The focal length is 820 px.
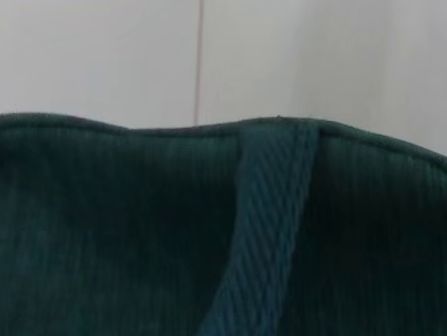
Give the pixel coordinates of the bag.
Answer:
[184, 271]

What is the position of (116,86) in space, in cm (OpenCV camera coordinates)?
(-7.8, -6.0, 60.0)

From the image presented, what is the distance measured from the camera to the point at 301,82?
2.650 feet

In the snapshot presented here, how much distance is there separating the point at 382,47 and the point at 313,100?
17.3 centimetres

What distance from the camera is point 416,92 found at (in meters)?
1.040

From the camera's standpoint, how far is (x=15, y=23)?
52.4 centimetres

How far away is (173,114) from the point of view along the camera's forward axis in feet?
2.145

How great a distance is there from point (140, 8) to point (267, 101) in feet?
0.621

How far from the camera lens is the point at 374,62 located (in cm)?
93.9

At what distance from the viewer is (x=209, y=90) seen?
0.689 m

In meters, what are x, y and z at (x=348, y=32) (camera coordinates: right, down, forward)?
(0.137, -0.148, 0.884)

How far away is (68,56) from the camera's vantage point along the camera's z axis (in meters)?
0.562

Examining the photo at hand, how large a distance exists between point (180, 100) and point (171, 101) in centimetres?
1.2

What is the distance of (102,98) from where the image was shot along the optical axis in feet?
1.932
